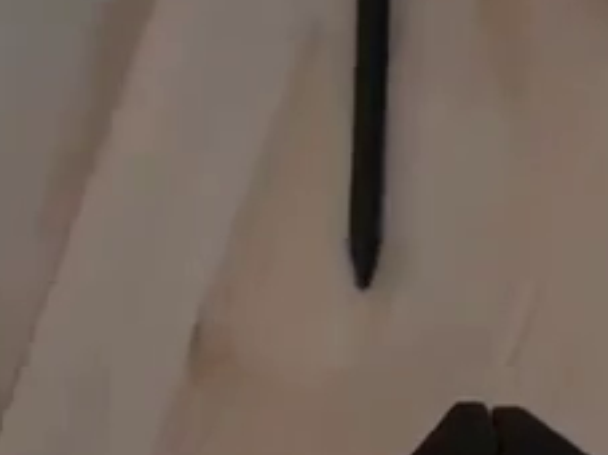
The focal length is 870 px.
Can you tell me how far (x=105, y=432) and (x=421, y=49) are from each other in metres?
0.15

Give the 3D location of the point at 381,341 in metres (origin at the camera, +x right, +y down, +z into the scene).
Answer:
(0.024, 0.035, 0.262)

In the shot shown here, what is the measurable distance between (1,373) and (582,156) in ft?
0.62

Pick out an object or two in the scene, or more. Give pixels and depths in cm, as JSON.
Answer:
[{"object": "pen", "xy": [373, 52], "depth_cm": 27.0}]

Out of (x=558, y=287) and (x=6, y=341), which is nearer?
(x=558, y=287)

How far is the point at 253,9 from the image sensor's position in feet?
0.91

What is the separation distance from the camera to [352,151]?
26.9 cm

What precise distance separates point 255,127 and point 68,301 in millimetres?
79

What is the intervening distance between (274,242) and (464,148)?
6.5cm

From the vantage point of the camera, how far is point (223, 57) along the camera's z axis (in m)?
0.28

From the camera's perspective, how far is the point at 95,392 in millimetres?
272

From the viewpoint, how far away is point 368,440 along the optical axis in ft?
0.85

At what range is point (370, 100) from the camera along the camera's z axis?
0.882 ft

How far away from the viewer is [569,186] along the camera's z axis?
0.849ft

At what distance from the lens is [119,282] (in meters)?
0.28

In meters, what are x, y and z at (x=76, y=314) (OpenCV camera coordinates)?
(-0.069, 0.027, 0.276)
